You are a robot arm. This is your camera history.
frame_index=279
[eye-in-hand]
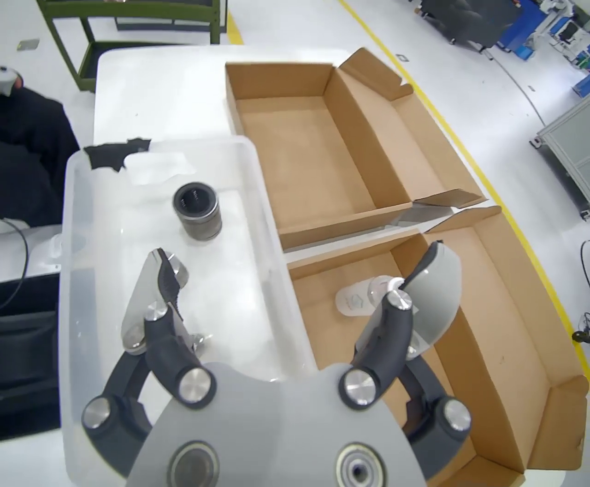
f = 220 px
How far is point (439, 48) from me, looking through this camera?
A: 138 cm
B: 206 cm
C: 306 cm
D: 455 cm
B: 206 cm
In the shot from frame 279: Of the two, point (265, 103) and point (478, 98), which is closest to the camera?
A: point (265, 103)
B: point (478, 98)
A: point (265, 103)
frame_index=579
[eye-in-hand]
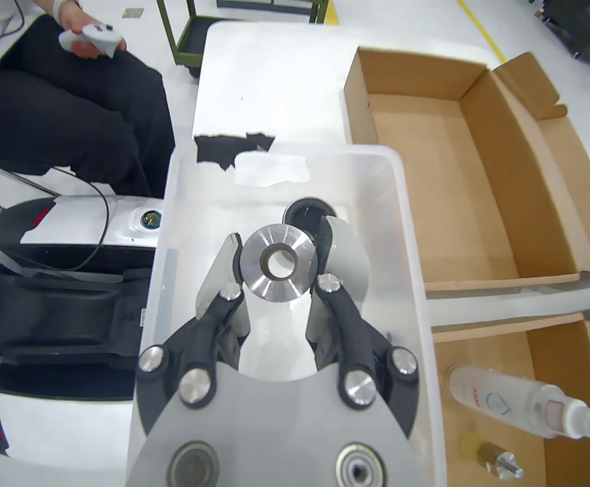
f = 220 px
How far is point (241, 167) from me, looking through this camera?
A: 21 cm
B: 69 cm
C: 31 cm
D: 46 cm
A: 21 cm
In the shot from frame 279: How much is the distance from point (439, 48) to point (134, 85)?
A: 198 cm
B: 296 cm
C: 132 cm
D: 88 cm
B: 296 cm
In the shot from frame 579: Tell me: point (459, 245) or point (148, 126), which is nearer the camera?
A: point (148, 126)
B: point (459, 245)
B: point (459, 245)
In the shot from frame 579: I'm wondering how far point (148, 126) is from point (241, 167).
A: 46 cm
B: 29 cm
A: 46 cm
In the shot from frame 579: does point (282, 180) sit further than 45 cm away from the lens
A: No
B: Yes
A: No
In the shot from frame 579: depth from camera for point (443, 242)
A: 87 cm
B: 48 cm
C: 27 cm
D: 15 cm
C: 27 cm
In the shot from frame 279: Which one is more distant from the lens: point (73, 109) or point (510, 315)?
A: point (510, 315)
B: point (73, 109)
B: point (73, 109)
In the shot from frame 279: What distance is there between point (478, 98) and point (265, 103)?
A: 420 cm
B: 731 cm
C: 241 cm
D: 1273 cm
C: 241 cm
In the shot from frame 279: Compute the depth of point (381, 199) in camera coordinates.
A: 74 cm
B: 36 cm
B: 36 cm
